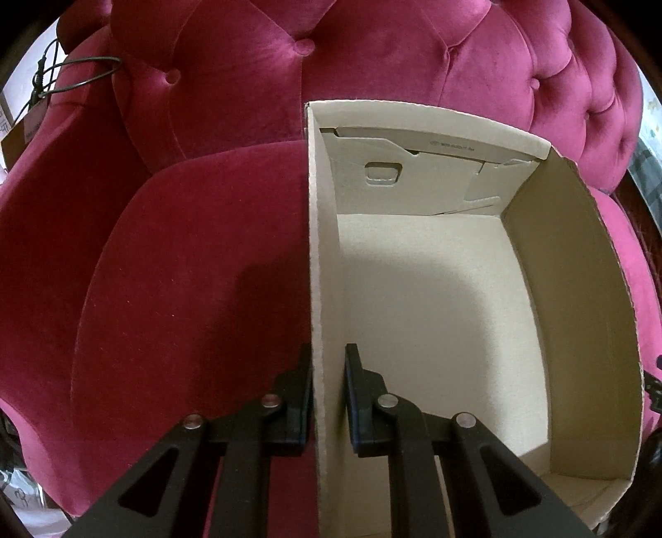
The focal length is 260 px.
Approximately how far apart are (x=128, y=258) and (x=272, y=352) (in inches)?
8.10

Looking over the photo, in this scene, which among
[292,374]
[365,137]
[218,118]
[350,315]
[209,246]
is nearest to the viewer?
[292,374]

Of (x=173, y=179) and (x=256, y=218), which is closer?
(x=256, y=218)

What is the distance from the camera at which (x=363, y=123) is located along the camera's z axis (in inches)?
5.63

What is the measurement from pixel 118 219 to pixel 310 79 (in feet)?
1.033

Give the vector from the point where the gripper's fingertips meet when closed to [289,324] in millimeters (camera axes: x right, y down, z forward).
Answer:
(-26, -6, 57)

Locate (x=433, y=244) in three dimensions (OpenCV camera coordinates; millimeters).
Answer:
(99, -37, 216)

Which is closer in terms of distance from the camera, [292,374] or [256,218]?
[292,374]

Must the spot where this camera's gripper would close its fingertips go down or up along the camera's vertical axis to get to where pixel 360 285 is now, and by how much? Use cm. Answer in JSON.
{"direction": "up", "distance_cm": 3.4}

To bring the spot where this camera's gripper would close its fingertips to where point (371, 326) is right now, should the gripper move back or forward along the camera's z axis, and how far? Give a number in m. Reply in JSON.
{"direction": "forward", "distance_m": 0.057}

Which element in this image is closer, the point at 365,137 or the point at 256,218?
the point at 365,137

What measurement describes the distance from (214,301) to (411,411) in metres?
0.176

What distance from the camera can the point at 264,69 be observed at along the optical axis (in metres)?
0.221

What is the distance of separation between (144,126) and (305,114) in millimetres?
309

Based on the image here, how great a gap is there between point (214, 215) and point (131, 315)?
0.134 metres

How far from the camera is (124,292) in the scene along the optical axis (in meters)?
0.204

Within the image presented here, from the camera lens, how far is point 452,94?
0.235 m

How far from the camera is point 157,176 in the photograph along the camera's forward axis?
0.977 ft

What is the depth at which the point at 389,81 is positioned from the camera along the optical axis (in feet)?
0.768

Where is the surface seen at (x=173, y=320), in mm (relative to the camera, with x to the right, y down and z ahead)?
(-131, 31, 191)

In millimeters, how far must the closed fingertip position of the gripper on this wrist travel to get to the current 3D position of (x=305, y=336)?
54

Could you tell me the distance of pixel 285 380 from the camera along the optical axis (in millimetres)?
89

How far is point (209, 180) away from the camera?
27.4cm

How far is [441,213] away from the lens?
0.752 feet

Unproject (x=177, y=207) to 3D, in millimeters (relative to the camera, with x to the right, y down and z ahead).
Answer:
(-175, -91, 256)

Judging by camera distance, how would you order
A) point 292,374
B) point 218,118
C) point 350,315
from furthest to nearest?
1. point 218,118
2. point 350,315
3. point 292,374

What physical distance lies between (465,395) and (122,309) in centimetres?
31.8
